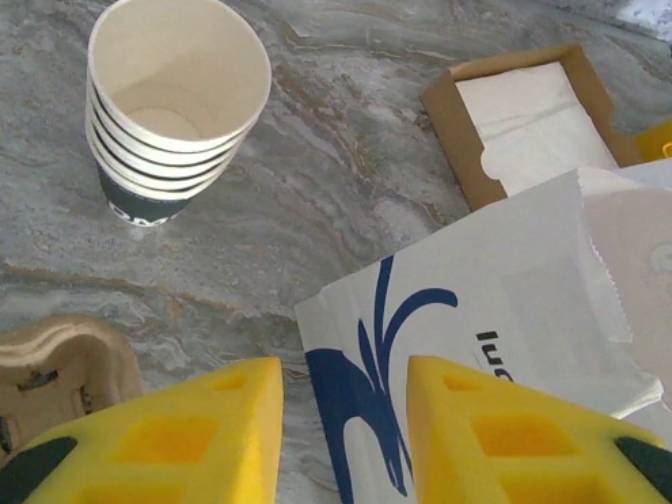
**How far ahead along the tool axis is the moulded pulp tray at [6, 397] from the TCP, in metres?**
Approx. 0.153 meters

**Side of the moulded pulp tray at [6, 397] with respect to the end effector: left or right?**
Left

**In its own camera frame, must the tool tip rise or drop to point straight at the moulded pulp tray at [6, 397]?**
Down

